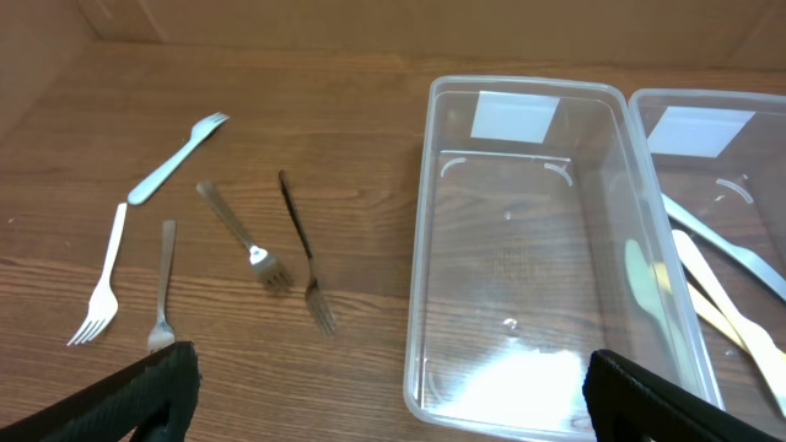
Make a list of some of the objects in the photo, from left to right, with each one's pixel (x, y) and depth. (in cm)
white plastic fork: [102, 308], 37.5 cm
silver fork: [161, 335], 36.0 cm
silver fork: [203, 129], 49.5 cm
silver fork: [269, 270], 39.3 cm
silver fork: [317, 303], 37.6 cm
clear plastic bin: [543, 243], 40.5 cm
yellow utensil: [705, 310], 35.5 cm
clear plastic bin: [720, 156], 43.0 cm
white plastic utensil: [758, 341], 33.9 cm

